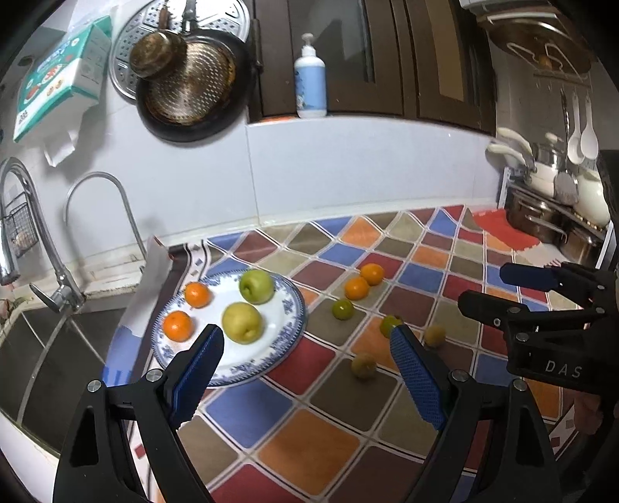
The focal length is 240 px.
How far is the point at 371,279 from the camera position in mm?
342

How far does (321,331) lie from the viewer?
28.5 cm

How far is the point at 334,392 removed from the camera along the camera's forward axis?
0.693 feet

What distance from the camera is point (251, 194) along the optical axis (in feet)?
1.453

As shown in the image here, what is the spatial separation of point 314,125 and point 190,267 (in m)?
0.365

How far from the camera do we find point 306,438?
171mm

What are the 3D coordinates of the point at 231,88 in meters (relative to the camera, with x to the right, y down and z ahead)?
(-0.123, -0.285, 0.297)

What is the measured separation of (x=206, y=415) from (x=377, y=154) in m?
0.523

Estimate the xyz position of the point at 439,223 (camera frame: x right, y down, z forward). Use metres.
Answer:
(0.316, -0.095, 0.499)

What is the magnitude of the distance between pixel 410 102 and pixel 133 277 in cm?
77.1

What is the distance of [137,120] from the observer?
307 mm

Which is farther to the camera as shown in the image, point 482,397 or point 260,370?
point 260,370

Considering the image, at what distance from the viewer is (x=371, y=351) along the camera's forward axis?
25.1 cm

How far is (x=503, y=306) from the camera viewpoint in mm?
97

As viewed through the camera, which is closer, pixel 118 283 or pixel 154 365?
pixel 154 365

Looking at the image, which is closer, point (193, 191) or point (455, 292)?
point (455, 292)

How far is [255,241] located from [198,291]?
0.173 meters
